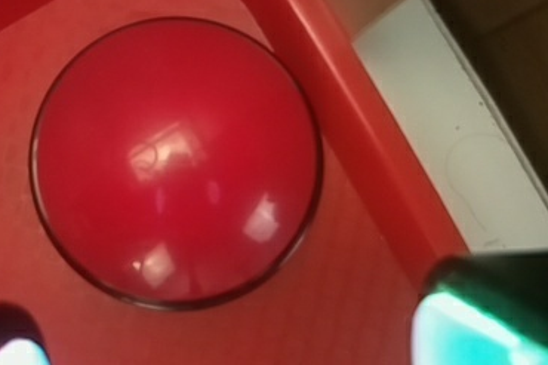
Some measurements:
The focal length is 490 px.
Prompt: The red button at pixel (176, 162) width?
A) 73 mm B) 148 mm C) 36 mm D) 301 mm
Response: A

